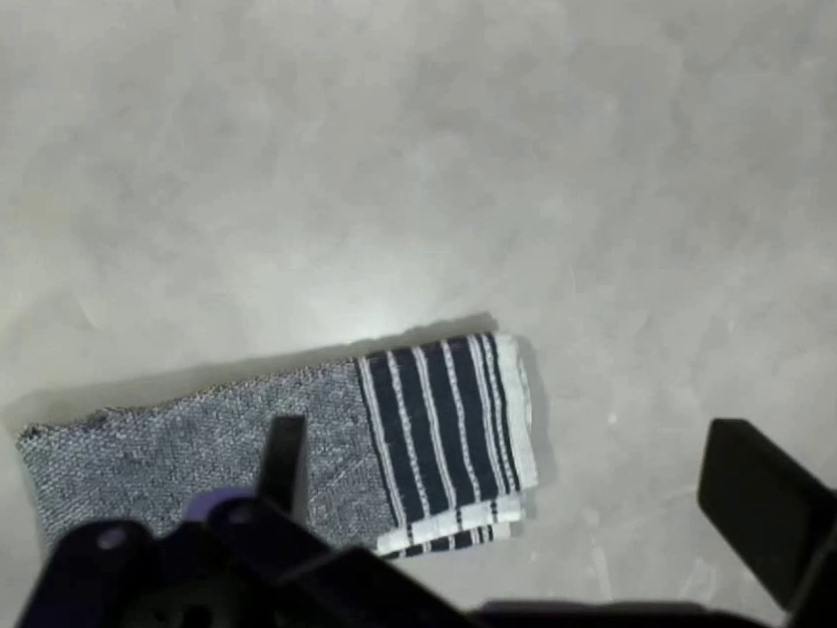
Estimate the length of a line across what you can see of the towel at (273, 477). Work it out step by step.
True span: about 32.6 cm
Edges: (39, 522), (529, 429)
Span in the image = sqrt((529 - 39)^2 + (522 - 429)^2) = 499 px
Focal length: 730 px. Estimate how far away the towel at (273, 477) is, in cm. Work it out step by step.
Depth = focal length * true span / span in the image = 730 * 32.6 / 499 = 47.7 cm
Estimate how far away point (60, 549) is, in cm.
10.6
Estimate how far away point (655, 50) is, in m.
0.50
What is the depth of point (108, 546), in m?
0.10
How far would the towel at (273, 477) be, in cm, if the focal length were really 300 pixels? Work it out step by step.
Depth = focal length * true span / span in the image = 300 * 32.6 / 499 = 19.6 cm
